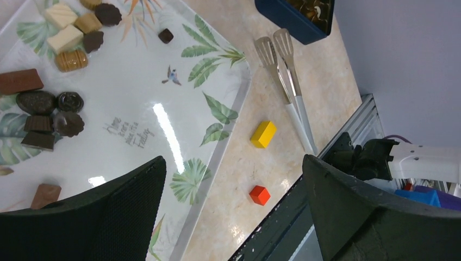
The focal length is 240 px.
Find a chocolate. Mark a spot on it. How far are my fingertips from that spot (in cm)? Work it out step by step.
Where the fingertips would meet: at (234, 161), depth ≈ 14.9 cm
Chocolate: at (19, 81), depth ≈ 24.2 cm
Ahead = object depth - fingertip depth = 24.2 - 14.9 = 9.3 cm
Right of the fingertips ≈ -22.3 cm
Down from the fingertips ≈ -7.1 cm
Total distance = sqrt(ahead^2 + right^2 + down^2) = sqrt(9.3^2 + (-22.3)^2 + (-7.1)^2) = 25.2 cm
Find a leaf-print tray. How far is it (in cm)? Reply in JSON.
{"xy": [162, 91], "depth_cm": 34.8}
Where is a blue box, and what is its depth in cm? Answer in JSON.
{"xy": [277, 10], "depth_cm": 46.4}
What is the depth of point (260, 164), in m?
0.471
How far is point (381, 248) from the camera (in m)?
0.069
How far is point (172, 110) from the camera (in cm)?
35.7
